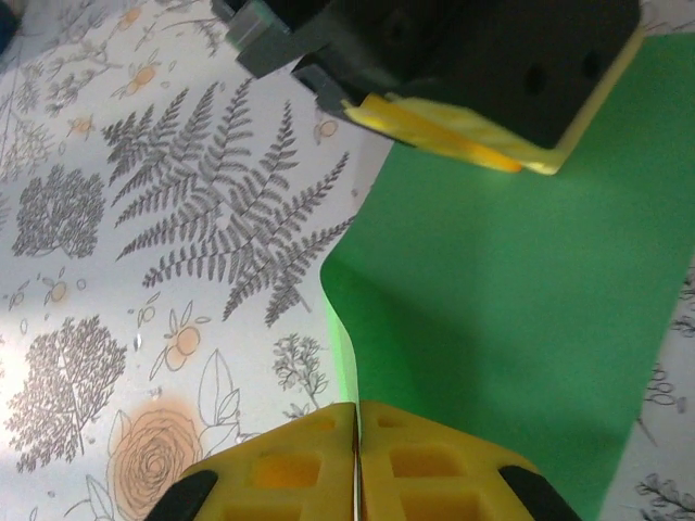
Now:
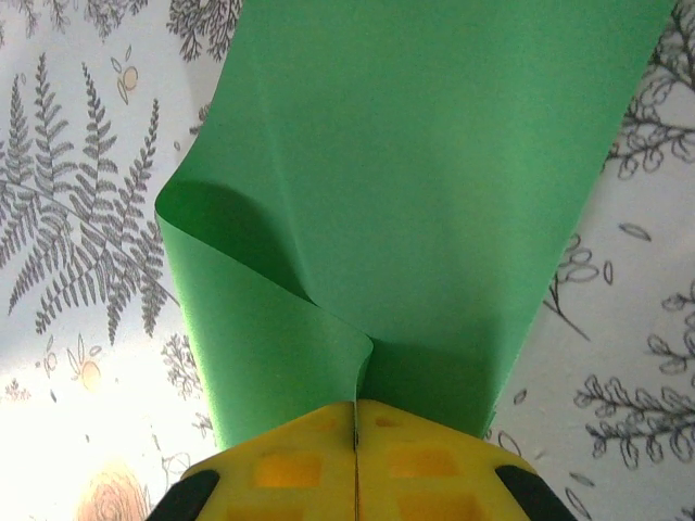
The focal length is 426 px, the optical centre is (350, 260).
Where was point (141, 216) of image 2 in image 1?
[298, 230]
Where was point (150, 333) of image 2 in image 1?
[269, 324]
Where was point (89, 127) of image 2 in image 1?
[273, 146]
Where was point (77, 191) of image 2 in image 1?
[240, 188]
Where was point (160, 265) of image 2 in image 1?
[302, 274]
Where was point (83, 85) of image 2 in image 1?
[280, 114]
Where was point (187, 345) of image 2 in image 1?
[304, 346]
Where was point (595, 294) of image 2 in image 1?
[668, 416]
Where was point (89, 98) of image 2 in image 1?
[282, 126]
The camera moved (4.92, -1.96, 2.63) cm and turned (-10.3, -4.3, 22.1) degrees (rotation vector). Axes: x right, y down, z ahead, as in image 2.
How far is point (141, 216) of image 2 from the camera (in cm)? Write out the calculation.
Same point in image 1: (298, 230)
Lens distortion: small
Corrected for the turn = (298, 230) rotated by (10.3, 4.3, -22.1) degrees = (306, 170)
Shift in x = 306 - 141 = 165 px
Pixels from centre = 306 - 350 = -44 px
Depth = (focal length * move right - pixels from centre * move ahead) / shift = (426 * 4.92 - (-44) * 2.63) / 165 = (2095.92 - (-115.72)) / 165 = 2211.64 / 165 = 13.4 cm
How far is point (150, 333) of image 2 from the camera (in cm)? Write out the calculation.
Same point in image 1: (269, 324)
Lens distortion: small
Corrected for the turn = (269, 324) rotated by (10.3, 4.3, -22.1) degrees = (317, 268)
Shift in x = 317 - 150 = 167 px
Pixels from centre = 317 - 350 = -33 px
Depth = (focal length * move right - pixels from centre * move ahead) / shift = (426 * 4.92 - (-33) * 2.63) / 167 = (2095.92 - (-86.79)) / 167 = 2182.71 / 167 = 13.1 cm
